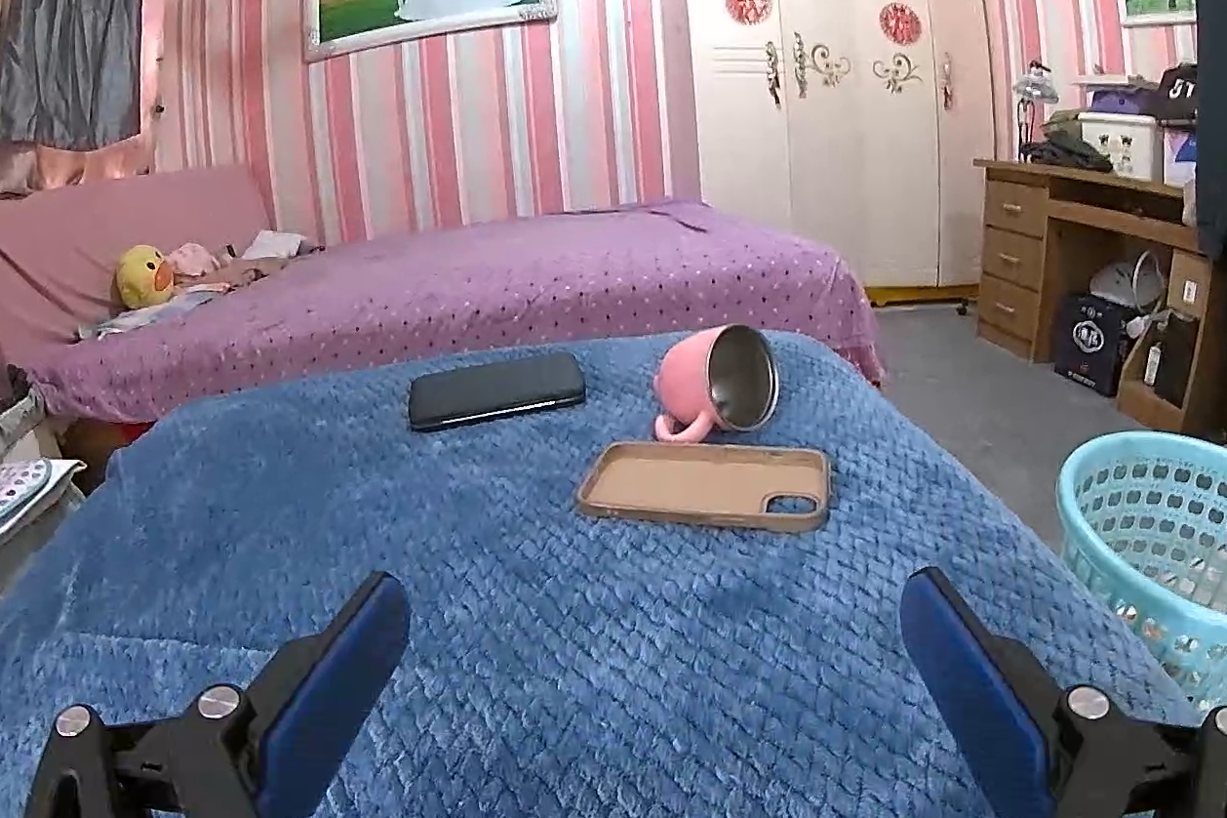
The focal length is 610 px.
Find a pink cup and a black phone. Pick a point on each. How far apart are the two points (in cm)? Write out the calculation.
Pink cup: at (735, 388), depth ≈ 47.5 cm
Black phone: at (458, 397), depth ≈ 49.8 cm
Difference in the image plane ≈ 23.1 cm
Depth difference = 49.8 - 47.5 = 2.3 cm
Straight-line distance = √(difference in the image plane² + depth difference²) = √(23.1² + 2.3²) = 23.2 cm
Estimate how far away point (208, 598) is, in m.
0.274
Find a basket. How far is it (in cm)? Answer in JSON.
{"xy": [1141, 498], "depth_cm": 37.9}
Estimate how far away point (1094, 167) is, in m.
1.568
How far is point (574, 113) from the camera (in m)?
2.760
